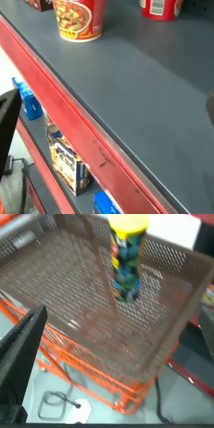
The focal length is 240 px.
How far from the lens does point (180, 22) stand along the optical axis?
0.434 m

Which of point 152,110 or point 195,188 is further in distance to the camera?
point 152,110

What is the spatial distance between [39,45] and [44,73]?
6.6 centimetres

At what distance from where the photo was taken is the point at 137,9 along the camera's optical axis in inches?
18.40

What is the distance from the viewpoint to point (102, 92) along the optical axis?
11.61 inches

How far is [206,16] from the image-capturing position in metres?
0.447

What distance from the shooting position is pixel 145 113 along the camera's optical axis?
0.887 ft

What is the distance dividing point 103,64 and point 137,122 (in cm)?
11.3

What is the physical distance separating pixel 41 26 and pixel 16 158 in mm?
913

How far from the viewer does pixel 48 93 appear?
1.075ft

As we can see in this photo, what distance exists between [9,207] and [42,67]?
89.4 centimetres

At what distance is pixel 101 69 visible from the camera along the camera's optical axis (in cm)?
32.6

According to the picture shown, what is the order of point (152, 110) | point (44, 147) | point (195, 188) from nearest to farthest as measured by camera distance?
point (195, 188) → point (152, 110) → point (44, 147)

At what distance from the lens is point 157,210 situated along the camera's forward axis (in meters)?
0.204

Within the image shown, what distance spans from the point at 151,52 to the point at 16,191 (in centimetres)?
95.2

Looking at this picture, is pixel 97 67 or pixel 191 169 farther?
pixel 97 67

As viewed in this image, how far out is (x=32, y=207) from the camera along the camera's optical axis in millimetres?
1017

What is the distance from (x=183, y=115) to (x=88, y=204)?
411mm

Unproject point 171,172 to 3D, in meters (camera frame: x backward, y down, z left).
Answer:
(-0.220, 0.058, -0.057)

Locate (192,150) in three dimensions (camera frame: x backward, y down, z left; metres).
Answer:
(-0.236, 0.042, -0.081)

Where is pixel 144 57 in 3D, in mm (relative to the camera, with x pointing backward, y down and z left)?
(-349, -71, -52)

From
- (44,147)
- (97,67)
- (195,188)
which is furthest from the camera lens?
(44,147)

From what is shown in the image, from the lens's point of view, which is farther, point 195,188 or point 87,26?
point 87,26
